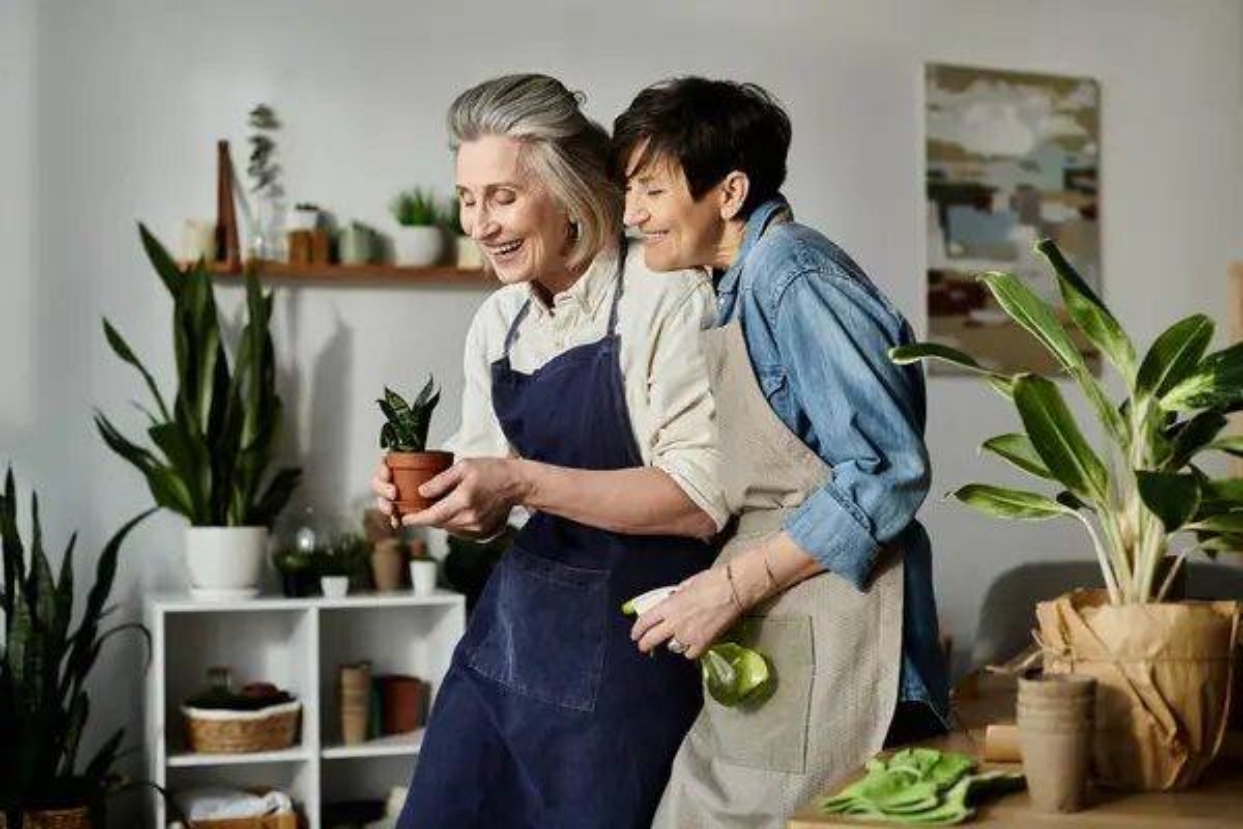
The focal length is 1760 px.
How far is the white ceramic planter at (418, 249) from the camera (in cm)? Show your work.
Edges: (393, 246), (444, 246)
Real size ≈ 14.8 cm
Apparent size = 444 - 393 = 51 px
Distance from the camera = focal length × real size / apparent size = 1760 × 14.8 / 51 = 510.7 cm
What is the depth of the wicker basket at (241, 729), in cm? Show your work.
Edges: (186, 731), (299, 724)
Real size ≈ 29.8 cm
Apparent size = √((299 - 186)² + (731 - 724)²) = 113 px
Distance from the camera = focal length × real size / apparent size = 1760 × 29.8 / 113 = 464.1 cm
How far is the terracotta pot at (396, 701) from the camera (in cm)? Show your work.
Edges: (399, 674), (399, 734)
Real size ≈ 16.9 cm
Apparent size = 734 - 674 = 60 px
Distance from the camera = focal length × real size / apparent size = 1760 × 16.9 / 60 = 495.7 cm
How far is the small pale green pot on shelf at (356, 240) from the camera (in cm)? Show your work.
Edges: (356, 220), (356, 266)
Real size ≈ 12.9 cm
Apparent size = 266 - 220 = 46 px
Distance from the camera = focal length × real size / apparent size = 1760 × 12.9 / 46 = 493.6 cm
